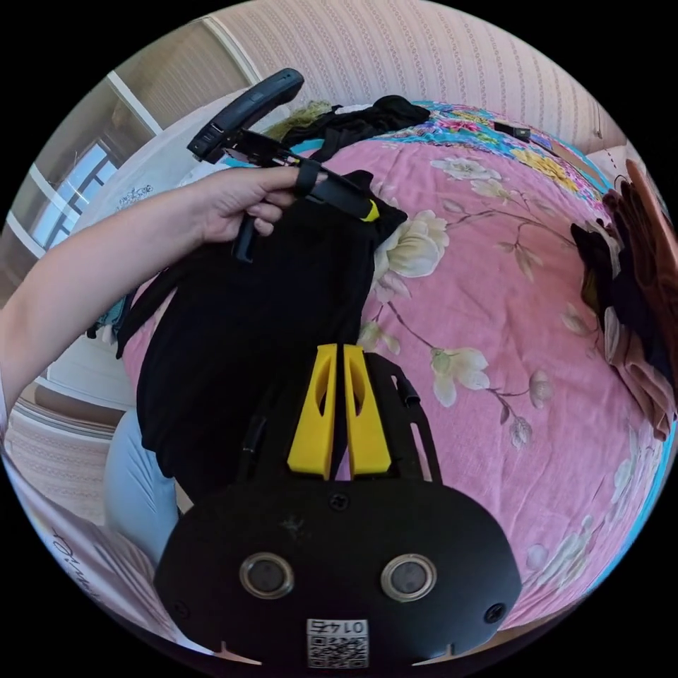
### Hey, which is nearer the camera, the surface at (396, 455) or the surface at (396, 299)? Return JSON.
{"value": "surface at (396, 455)"}

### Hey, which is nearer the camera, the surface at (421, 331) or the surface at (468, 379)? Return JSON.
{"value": "surface at (468, 379)"}

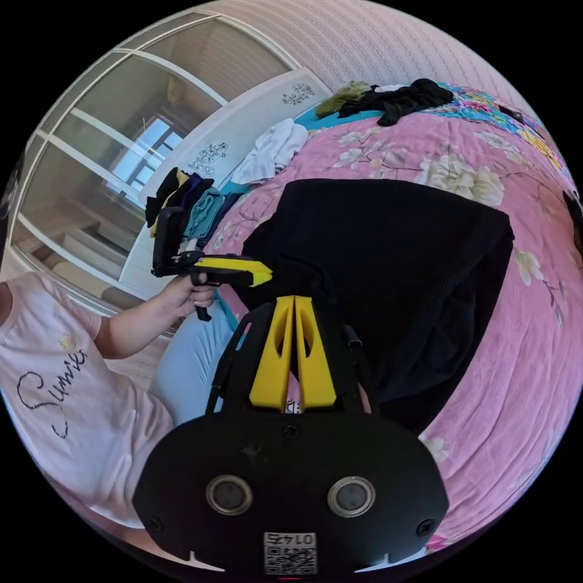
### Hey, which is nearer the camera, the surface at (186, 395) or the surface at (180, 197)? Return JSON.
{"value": "surface at (186, 395)"}

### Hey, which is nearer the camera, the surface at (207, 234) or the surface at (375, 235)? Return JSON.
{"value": "surface at (375, 235)"}

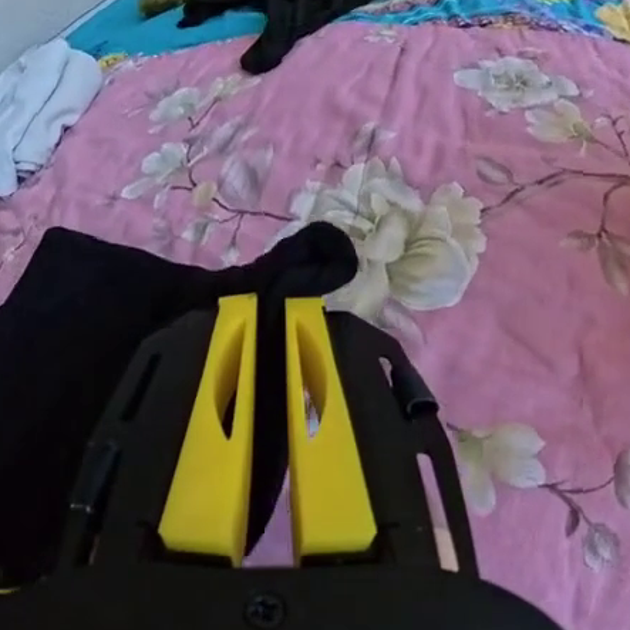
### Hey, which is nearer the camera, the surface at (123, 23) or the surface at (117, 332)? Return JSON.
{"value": "surface at (117, 332)"}

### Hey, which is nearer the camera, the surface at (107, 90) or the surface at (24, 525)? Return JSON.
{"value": "surface at (24, 525)"}

